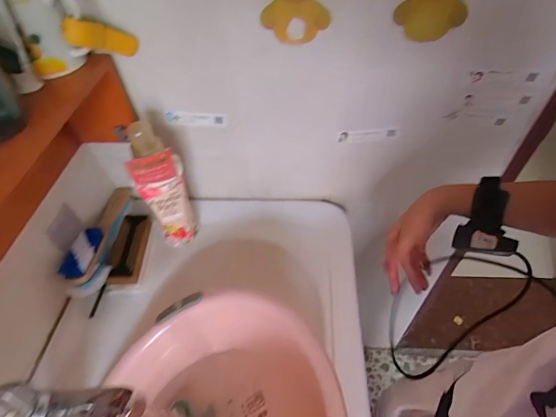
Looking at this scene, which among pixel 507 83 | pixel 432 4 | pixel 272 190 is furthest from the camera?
pixel 272 190

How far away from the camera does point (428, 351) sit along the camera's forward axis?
1.273 m

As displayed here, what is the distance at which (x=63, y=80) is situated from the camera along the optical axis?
43.6 cm

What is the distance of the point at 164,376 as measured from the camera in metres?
0.533

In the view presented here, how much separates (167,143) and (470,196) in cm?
48.5

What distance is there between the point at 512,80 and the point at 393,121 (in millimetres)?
166

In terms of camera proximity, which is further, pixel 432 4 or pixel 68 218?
pixel 68 218

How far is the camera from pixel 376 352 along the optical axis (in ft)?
4.244

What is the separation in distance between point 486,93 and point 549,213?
196 mm

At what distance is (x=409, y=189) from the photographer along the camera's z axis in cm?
64.6

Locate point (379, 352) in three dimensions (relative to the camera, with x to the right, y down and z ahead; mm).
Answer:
(389, 553, 1293)

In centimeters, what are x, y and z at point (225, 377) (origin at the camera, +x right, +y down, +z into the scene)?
(-8.4, 26.9, 54.0)

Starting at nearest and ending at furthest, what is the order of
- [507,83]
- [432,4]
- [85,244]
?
[432,4] → [507,83] → [85,244]

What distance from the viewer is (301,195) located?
0.685 metres

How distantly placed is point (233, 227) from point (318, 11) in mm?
403

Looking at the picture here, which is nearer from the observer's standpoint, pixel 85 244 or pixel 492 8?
pixel 492 8

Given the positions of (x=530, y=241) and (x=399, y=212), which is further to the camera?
(x=399, y=212)

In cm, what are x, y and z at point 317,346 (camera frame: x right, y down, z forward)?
(4.8, 16.4, 40.4)

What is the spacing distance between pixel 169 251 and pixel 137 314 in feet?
0.400

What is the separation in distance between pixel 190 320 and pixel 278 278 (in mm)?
193

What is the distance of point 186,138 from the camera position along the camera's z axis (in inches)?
23.29

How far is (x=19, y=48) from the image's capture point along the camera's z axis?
0.370 m

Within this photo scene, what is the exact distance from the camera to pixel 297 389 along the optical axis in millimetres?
491
